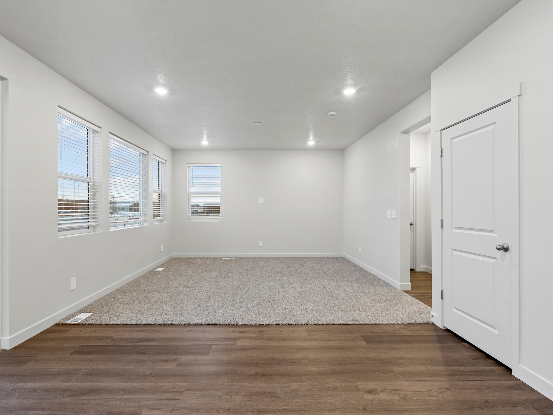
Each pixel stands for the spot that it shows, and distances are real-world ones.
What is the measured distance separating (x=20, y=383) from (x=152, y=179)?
3.73 m

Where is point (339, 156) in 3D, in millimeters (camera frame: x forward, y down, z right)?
(6219, -1186, 1431)

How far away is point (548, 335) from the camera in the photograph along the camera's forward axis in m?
1.66

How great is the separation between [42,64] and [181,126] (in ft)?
6.49

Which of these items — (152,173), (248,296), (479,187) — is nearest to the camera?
(479,187)

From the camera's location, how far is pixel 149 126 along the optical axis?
425cm

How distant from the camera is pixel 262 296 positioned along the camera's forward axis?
11.3 feet

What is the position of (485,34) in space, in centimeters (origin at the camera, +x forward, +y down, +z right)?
(209, -131, 157)

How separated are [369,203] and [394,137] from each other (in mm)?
1299

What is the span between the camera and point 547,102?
1.69 meters

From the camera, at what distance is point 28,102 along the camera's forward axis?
7.27 feet

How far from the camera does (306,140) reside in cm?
534

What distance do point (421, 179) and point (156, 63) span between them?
459 cm

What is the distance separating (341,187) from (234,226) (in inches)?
104

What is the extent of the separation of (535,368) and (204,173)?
5720 millimetres

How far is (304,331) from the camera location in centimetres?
250

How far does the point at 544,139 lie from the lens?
1697 millimetres

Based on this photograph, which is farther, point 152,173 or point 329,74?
point 152,173

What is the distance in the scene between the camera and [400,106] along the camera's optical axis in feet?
11.8

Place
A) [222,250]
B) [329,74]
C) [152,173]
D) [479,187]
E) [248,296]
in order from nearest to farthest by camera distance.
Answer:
[479,187], [329,74], [248,296], [152,173], [222,250]

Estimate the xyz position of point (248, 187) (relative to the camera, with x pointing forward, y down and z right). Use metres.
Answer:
(6.08, -0.46, -0.67)

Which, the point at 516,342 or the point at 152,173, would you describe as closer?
the point at 516,342

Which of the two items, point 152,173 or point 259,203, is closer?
point 152,173
